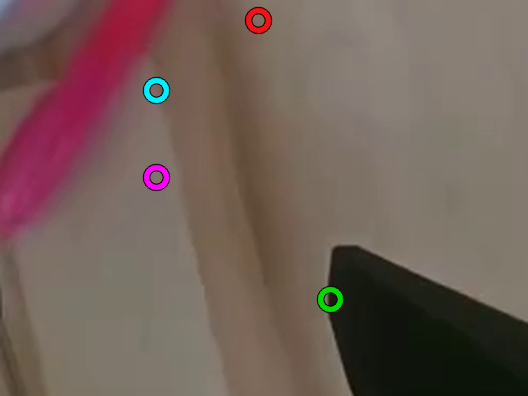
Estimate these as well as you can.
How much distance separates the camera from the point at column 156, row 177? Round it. Measured from the camera, the point at column 156, row 177 is 16 centimeters away.
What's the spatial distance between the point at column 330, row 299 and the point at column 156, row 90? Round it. The distance of the point at column 330, row 299 from the point at column 156, row 90 is about 7 centimeters.
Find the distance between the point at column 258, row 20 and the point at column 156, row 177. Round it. The point at column 258, row 20 and the point at column 156, row 177 are 4 centimeters apart.
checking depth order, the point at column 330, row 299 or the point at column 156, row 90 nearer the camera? Weighing the point at column 330, row 299 against the point at column 156, row 90 for camera distance, the nearer is the point at column 330, row 299.
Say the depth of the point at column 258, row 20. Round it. Seen from the camera, the point at column 258, row 20 lies at a depth of 15 centimeters.
